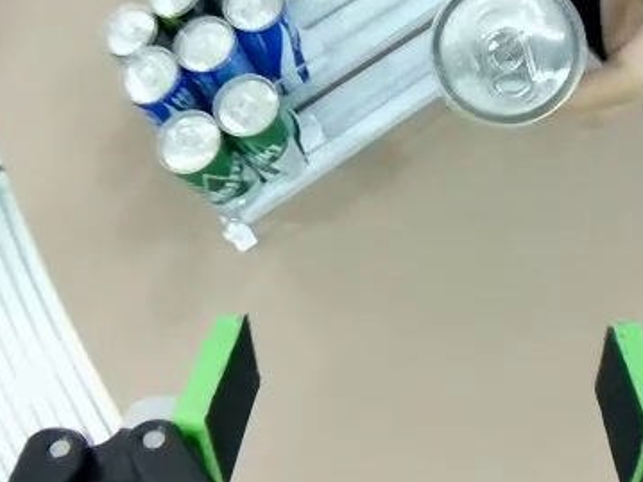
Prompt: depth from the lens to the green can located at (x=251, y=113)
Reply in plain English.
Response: The green can located at (x=251, y=113) appears at a camera distance of 19.0 in.

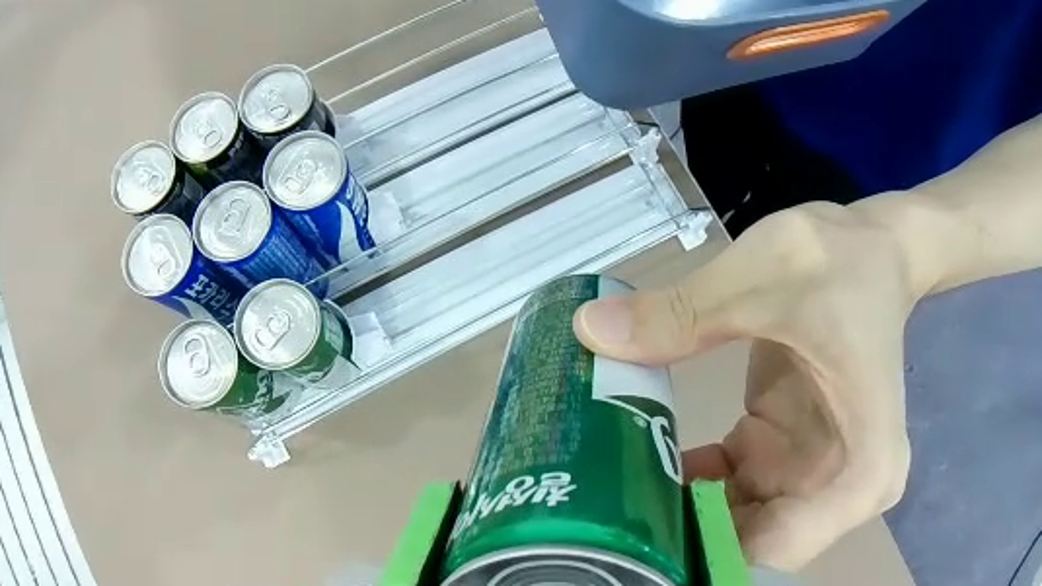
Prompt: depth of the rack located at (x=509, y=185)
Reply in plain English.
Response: The rack located at (x=509, y=185) appears at a camera distance of 21.2 in.

